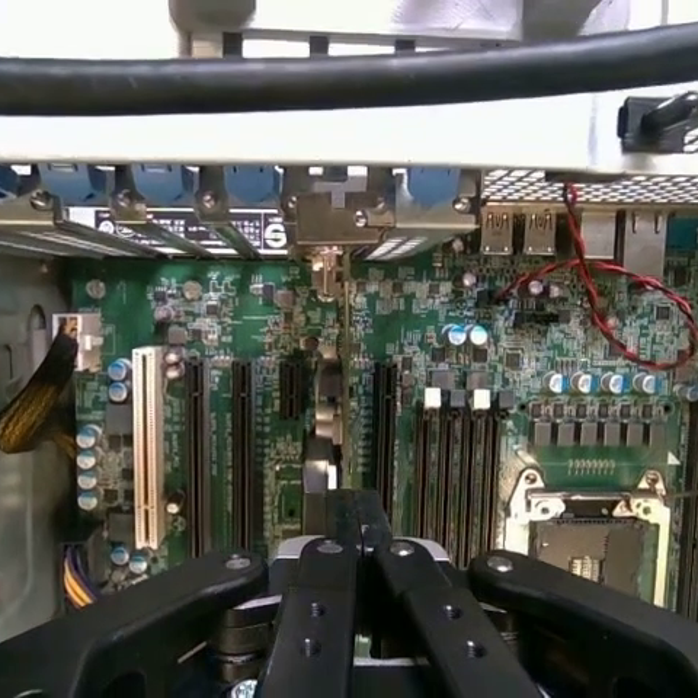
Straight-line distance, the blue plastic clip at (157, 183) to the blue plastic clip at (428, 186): 2.4 inches.
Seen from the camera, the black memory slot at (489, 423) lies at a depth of 9.8 inches.
